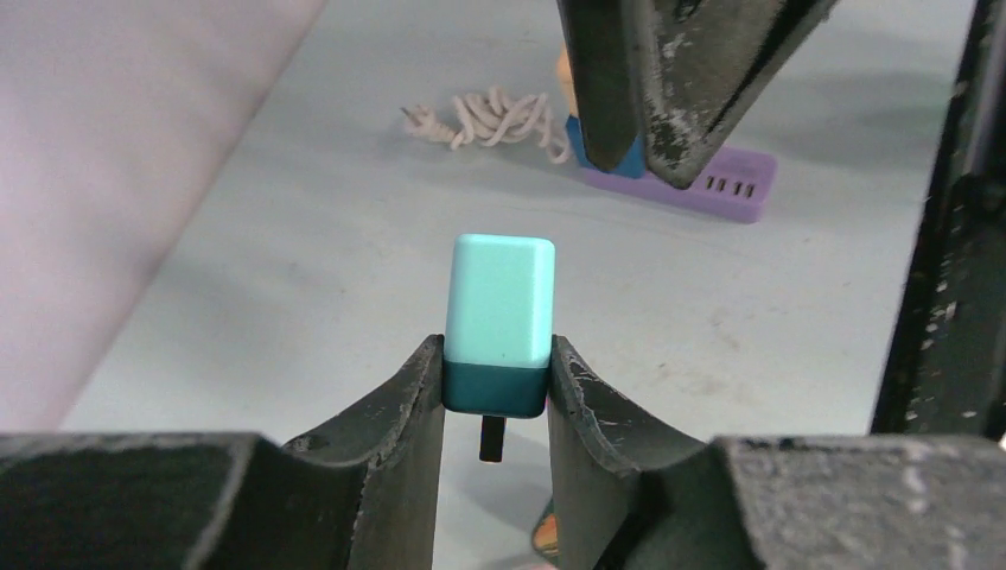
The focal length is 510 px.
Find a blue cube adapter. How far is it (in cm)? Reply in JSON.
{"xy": [497, 337], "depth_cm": 12.5}
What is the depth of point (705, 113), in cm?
11.3
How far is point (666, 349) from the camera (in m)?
0.410
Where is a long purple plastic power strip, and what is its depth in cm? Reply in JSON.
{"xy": [727, 190], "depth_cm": 41.1}
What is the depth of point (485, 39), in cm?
57.9
